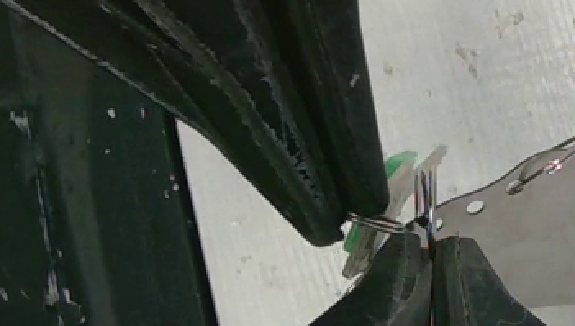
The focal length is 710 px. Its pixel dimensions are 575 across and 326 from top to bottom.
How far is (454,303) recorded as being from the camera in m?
0.10

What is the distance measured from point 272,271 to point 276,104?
20.3 cm

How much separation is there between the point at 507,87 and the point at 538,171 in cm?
13.6

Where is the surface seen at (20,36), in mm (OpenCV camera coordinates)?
(-117, -57, 353)

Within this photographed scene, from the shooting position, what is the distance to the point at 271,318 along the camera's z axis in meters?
0.29

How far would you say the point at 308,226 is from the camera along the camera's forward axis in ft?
0.39

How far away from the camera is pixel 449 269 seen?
0.12m

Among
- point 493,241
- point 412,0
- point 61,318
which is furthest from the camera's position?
point 61,318

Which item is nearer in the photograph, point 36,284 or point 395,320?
point 395,320

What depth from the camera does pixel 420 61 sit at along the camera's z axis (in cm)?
28.7

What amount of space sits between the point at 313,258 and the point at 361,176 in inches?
7.10

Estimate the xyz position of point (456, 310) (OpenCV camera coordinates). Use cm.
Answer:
(2.4, 2.1, 10.0)

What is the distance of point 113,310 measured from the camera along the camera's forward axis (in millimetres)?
319

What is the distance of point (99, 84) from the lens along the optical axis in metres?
0.34

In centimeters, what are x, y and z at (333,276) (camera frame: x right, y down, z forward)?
(1.9, 4.5, 28.9)

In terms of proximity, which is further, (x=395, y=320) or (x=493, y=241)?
(x=493, y=241)

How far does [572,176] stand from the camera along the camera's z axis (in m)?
0.15

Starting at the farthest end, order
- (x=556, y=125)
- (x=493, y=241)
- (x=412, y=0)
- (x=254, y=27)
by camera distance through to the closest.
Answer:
(x=412, y=0), (x=556, y=125), (x=493, y=241), (x=254, y=27)

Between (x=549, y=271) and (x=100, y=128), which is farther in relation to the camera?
(x=100, y=128)

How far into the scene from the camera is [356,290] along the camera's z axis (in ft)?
0.36

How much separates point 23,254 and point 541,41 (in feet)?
0.78

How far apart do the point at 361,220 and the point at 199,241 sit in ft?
0.63

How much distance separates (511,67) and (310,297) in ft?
0.40
